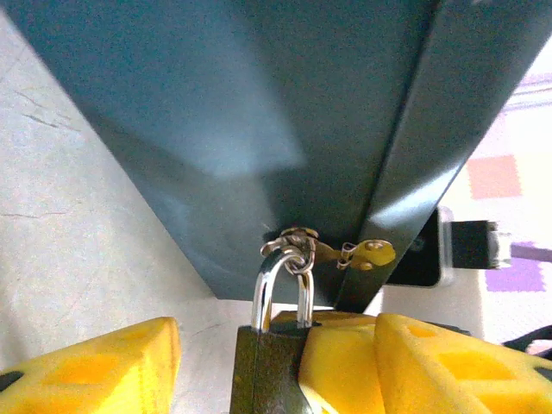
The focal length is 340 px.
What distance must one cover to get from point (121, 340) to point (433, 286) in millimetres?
139

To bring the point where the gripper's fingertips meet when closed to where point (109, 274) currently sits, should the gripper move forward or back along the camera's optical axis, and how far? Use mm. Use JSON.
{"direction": "forward", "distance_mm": 20}

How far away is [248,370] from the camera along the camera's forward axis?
3.52 inches

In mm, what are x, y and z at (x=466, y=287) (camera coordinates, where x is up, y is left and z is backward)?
(-37, -91, -157)

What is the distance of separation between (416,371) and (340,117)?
0.05 meters

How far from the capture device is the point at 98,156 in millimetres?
112

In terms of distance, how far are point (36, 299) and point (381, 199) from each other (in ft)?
0.31

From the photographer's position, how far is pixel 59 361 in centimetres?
6.7

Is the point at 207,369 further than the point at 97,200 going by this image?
Yes

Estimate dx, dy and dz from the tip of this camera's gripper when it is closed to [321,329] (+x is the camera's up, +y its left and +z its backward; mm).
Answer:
(0, -14, -5)

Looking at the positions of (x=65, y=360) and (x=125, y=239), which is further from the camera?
(x=125, y=239)

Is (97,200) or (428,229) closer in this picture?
(97,200)

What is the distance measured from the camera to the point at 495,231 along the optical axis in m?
0.16

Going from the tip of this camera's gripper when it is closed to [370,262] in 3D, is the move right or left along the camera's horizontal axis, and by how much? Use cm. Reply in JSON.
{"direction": "right", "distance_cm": 3.2}

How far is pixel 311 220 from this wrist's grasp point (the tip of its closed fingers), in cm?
3.4

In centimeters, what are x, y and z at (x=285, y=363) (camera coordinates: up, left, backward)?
(-4.3, -0.4, -9.2)

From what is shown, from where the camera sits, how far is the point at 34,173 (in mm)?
91

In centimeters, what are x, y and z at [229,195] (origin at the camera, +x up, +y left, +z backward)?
(0.4, 1.2, -10.1)

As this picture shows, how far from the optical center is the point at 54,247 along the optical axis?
9.5 cm

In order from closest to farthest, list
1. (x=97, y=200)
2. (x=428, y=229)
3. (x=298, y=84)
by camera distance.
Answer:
(x=298, y=84)
(x=97, y=200)
(x=428, y=229)

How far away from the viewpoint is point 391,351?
8.1 centimetres

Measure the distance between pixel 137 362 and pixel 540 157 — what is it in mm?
805

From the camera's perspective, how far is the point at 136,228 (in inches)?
5.00

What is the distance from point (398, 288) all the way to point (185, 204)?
0.388 ft

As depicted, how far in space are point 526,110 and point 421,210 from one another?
31.02 inches

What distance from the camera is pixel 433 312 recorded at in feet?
0.52

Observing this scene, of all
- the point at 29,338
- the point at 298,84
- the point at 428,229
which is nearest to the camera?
the point at 298,84
